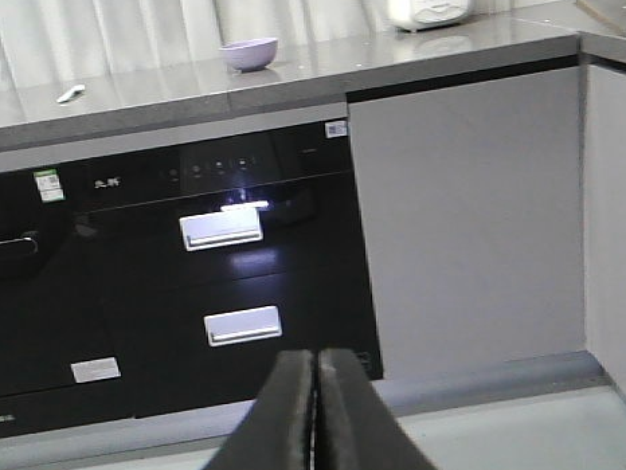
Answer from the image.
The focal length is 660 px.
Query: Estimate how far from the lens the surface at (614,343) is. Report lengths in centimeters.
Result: That's 135.2 centimeters.
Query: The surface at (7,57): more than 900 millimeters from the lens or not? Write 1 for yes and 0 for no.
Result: 1
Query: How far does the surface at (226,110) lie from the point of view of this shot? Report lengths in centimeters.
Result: Approximately 129.3 centimeters.
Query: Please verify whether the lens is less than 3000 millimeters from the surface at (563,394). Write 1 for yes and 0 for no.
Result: 1
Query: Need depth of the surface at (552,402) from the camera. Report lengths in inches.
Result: It's 60.3 inches away.
